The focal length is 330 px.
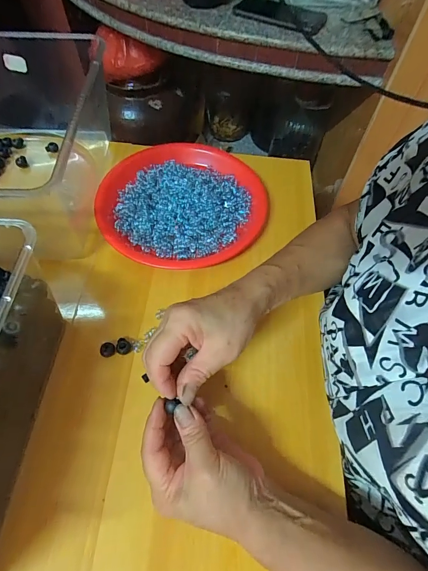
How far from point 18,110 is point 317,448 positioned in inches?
31.02

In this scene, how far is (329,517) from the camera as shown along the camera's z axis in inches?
10.78

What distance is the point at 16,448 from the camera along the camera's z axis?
0.987 feet

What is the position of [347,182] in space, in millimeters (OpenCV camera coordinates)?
(311, -241, 744)

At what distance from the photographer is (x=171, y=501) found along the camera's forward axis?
0.252 m

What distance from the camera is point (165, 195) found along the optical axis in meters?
0.458

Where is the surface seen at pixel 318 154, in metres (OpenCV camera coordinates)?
(0.335, -0.421, 1.023)

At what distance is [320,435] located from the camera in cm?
34.1

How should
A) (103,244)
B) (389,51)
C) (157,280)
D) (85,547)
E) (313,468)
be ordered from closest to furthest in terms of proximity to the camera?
(85,547), (313,468), (157,280), (103,244), (389,51)

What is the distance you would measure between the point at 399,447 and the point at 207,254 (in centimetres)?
28.1

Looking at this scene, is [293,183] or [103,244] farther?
[293,183]

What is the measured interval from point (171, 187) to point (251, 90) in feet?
2.929

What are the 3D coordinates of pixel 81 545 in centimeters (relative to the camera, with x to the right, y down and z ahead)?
(-11.0, 21.6, 28.4)

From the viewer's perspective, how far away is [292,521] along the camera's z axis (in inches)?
10.12

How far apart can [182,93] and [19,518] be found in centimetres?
108.3

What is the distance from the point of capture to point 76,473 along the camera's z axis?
31.0cm

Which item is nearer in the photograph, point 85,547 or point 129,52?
point 85,547

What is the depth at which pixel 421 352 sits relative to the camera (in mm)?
226

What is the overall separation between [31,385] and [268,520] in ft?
0.771

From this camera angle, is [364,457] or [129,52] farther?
[129,52]

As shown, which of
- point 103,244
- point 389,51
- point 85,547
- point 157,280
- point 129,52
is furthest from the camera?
point 129,52

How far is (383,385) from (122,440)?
0.798 feet

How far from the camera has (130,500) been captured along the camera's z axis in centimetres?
30.0
